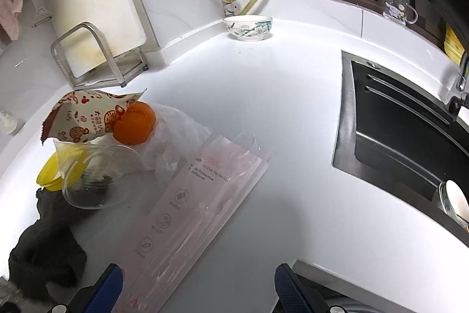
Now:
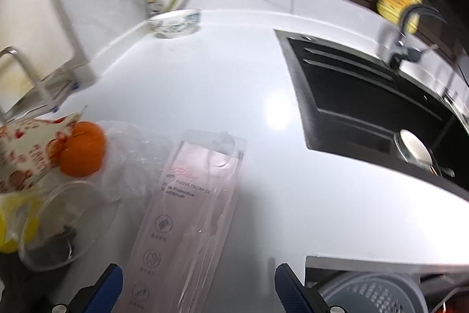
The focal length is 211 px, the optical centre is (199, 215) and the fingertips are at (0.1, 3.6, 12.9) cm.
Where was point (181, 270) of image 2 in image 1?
[182, 235]
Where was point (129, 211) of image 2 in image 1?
[159, 180]
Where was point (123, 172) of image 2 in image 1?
[163, 149]
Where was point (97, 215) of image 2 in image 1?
[134, 178]
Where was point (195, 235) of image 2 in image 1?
[202, 210]
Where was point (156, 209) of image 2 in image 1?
[178, 183]
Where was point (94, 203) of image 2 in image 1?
[134, 168]
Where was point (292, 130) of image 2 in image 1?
[324, 145]
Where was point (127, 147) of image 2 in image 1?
[171, 130]
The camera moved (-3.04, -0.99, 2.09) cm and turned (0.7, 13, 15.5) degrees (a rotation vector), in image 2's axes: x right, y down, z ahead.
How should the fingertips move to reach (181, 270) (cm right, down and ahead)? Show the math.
Same point in image 1: (182, 235)
Lens distortion: small
Without the rotation = (182, 235) rotated by (-0.7, -13, -15.5) degrees = (139, 249)
Parallax in x = 139 - 181 = -42 px
Pixels from centre = 139 - 199 = -60 px
Depth = (focal length * move right - pixels from centre * move ahead) / parallax = (211 * (-3.04) - (-60) * 2.09) / (-42) = (-641.44 - (-125.4)) / (-42) = -516.04 / (-42) = 12.3 cm
Right of the camera = (x - centre x) * depth / focal length = (181 - 199) * 12.3 / 211 = -1.0 cm
Down from the camera = (y - centre y) * depth / focal length = (270 - 215) * 12.3 / 211 = 3.2 cm
From the fingertips = (right, down, depth) - fingertips = (-1.0, 3.2, 12.3) - (0.1, 3.6, 12.9) = (-1.1, -0.4, -0.6) cm
Between the fingers? yes
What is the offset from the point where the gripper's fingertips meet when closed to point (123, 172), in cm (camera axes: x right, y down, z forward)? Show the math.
Same point in image 1: (163, 149)
Lens distortion: small
Without the rotation = (163, 149) rotated by (-0.7, -13, -15.5) degrees = (94, 166)
Parallax in x = 94 - 123 = -29 px
Pixels from centre = 94 - 199 = -105 px
Depth = (focal length * move right - pixels from centre * move ahead) / parallax = (211 * (-3.04) - (-105) * 2.09) / (-29) = (-641.44 - (-219.45)) / (-29) = -421.99 / (-29) = 14.6 cm
Right of the camera ~ -5.5 cm
Down from the camera ~ -3.2 cm
From the fingertips = (right, down, depth) - fingertips = (-5.5, -3.2, 14.6) - (0.1, 3.6, 12.9) = (-5.6, -6.8, 1.7) cm
Between the fingers? no
